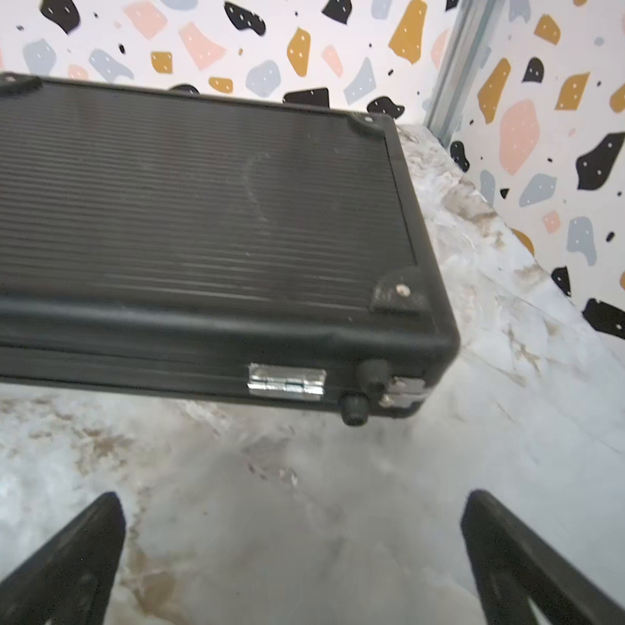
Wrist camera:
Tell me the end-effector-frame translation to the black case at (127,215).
left by 8.1 centimetres, up by 5.1 centimetres, forward by 10.5 centimetres
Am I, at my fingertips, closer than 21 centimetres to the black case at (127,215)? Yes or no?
yes
